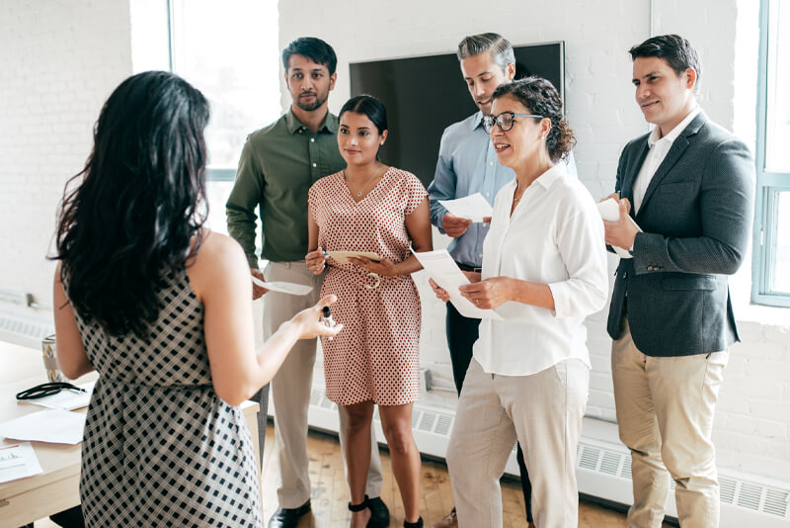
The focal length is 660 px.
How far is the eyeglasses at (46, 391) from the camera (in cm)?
214.6
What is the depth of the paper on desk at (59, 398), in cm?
208.0
